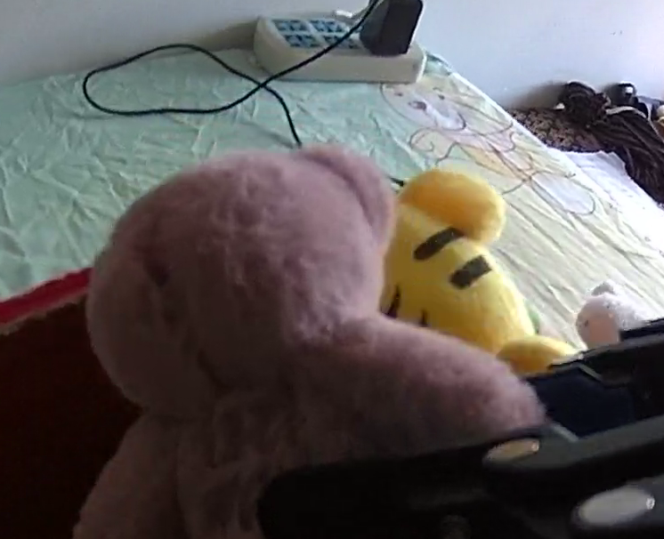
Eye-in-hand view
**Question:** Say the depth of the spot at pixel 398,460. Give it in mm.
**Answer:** 96

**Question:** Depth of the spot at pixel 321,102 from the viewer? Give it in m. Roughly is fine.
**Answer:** 0.60

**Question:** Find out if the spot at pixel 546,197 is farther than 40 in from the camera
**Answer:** Nope.

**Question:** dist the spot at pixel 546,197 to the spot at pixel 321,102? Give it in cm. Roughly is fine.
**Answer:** 22

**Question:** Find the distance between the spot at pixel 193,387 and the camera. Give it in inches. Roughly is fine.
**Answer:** 5

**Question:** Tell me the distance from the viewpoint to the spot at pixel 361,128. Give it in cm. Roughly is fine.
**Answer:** 58

